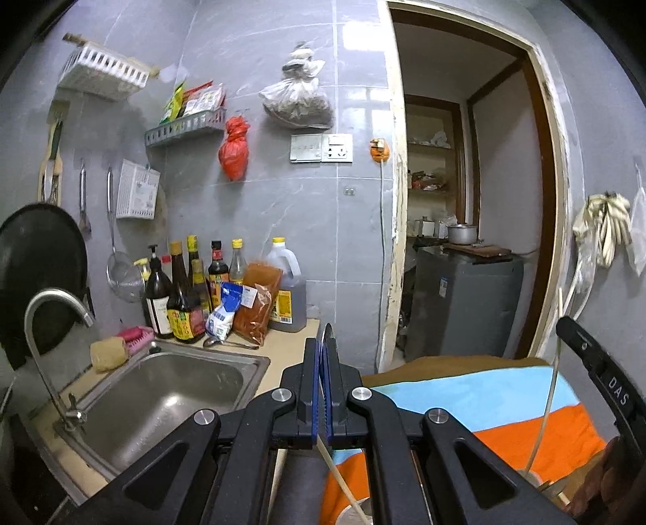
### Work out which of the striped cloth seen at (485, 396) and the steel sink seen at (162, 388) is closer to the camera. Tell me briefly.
I'd say the striped cloth.

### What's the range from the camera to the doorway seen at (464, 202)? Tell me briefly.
Roughly 165.4 cm from the viewpoint.

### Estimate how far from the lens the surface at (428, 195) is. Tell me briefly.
Roughly 184.3 cm.

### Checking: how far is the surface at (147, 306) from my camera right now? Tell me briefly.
Around 57.1 cm.

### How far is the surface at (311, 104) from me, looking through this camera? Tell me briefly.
Approximately 50.7 cm.

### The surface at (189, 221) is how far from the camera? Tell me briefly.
Roughly 71.2 cm.

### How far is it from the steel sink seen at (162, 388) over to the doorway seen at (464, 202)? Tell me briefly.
213.8 cm or so.

